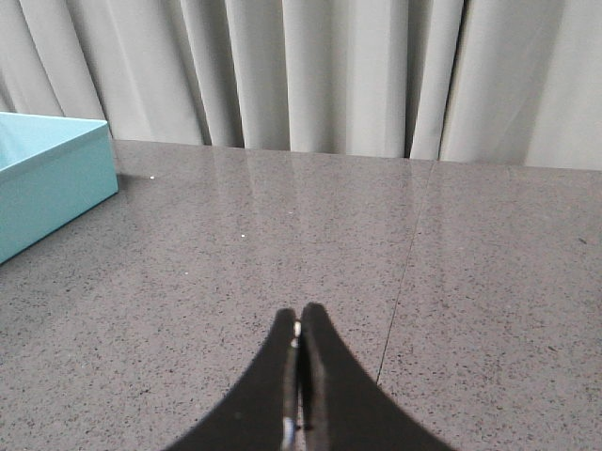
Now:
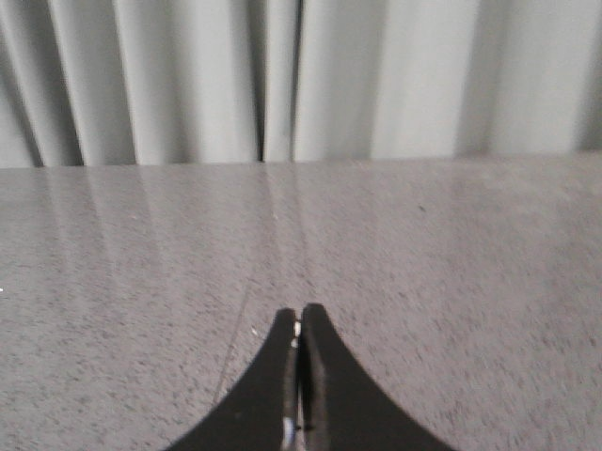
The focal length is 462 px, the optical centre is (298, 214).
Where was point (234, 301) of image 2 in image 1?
[379, 320]
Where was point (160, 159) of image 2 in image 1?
[311, 148]
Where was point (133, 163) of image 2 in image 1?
[287, 149]
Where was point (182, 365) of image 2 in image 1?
hidden
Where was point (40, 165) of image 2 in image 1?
[209, 144]
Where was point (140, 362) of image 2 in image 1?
hidden
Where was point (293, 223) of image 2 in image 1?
[438, 239]
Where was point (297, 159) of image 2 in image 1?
[445, 159]
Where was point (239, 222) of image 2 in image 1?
[383, 230]
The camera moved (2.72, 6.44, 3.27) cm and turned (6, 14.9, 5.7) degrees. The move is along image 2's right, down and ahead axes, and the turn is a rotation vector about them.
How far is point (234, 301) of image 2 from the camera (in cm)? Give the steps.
Same point in image 1: (379, 320)
Lens distortion: small
With the camera's turn undone = (379, 320) rotated by (-6, -14.9, -5.7) degrees = (271, 368)
Parallax in y = 368 − 301 = 67 px
Pixels from centre = 368 − 214 = 154 px
Depth = (focal length × move down − pixels from centre × move ahead) / parallax = (462 × 6.44 − 154 × 3.27) / 67 = (2975.28 − 503.58) / 67 = 2471.7 / 67 = 36.9 cm
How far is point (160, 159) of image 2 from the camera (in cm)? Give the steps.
Same point in image 1: (311, 148)
Lens distortion: small
With the camera's turn undone = (311, 148) rotated by (-6, -14.9, -5.7) degrees = (185, 201)
Parallax in y = 201 − 159 = 42 px
Pixels from centre = 201 − 214 = -13 px
Depth = (focal length × move down − pixels from centre × move ahead) / parallax = (462 × 6.44 − (-13) × 3.27) / 42 = (2975.28 − (-42.51)) / 42 = 3017.79 / 42 = 71.9 cm
